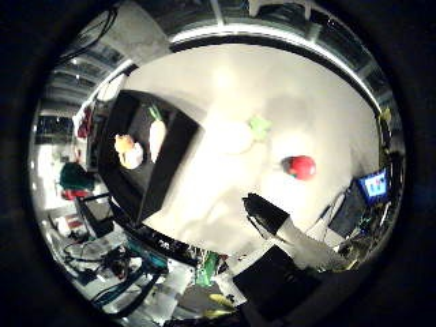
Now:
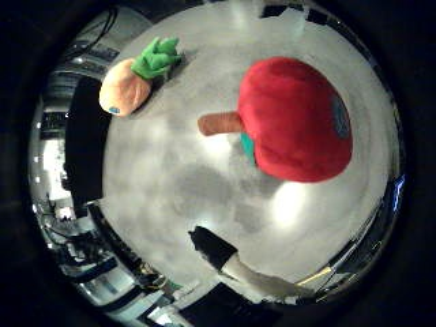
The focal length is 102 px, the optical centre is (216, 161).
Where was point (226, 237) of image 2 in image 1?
[281, 204]
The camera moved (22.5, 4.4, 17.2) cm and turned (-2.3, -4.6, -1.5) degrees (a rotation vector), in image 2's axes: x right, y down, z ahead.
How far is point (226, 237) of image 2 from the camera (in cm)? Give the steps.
Match in image 1: (281, 204)
Lens distortion: too large to triangulate
Depth ≈ 10.8 cm
